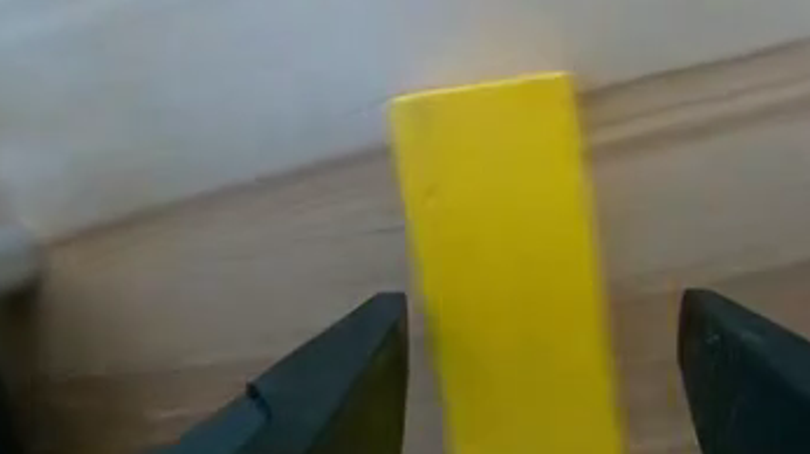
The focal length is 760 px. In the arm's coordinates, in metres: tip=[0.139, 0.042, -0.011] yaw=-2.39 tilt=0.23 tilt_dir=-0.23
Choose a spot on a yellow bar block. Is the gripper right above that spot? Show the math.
Yellow bar block: pixel (509, 321)
Going straight down, the gripper lands at: (555, 331)
Gap right in the image ~ -0.006 m
Gap up in the image ~ 0.003 m
Image right, in the arm's axes = (cos(yaw), sin(yaw)) = (cos(-2.39), sin(-2.39)) = (-0.731, -0.683)
Image up, in the arm's axes = (-sin(yaw), cos(yaw)) = (0.683, -0.731)
Move = gap right * image right + gap up * image up = -0.006 * (-0.731, -0.683) + 0.003 * (0.683, -0.731) = (0.006, 0.002) m
Goal = tip + move = (0.139, 0.042) + (0.006, 0.002) = (0.145, 0.044) m
Length of the move = sqrt(0.006**2 + 0.002**2) = 0.006 m
Lined up (within 0.02 m)? 0.006 < 0.02, so yes
